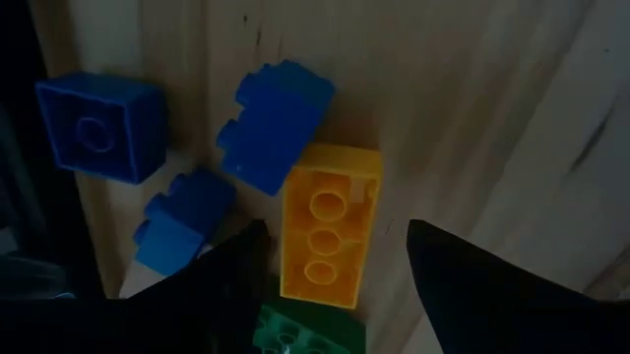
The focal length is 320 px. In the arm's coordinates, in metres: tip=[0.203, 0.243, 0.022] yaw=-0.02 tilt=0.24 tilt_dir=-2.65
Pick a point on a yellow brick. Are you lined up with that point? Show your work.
Yellow brick: pixel (328, 236)
Spot straight below the gripper: (347, 230)
Gap right in the picture ≈ -0.007 m
Gap up in the picture ≈ -0.005 m
Picture right, in the arm's axes = (cos(yaw), sin(yaw)) = (cos(-0.02), sin(-0.02)) = (1.000, -0.020)
Picture up, in the arm's axes = (-sin(yaw), cos(yaw)) = (0.020, 1.000)
Move = gap right × picture right + gap up × picture up = -0.007 × (1.000, -0.020) + (-0.005) × (0.020, 1.000) = (-0.007, -0.005) m
Goal = tip + move = (0.203, 0.243) + (-0.007, -0.005) = (0.196, 0.238) m
Distance to move = √((-0.007)² + (-0.005)²) = 0.009 m
Lined up (within 0.02 m)? 0.009 < 0.02, so yes
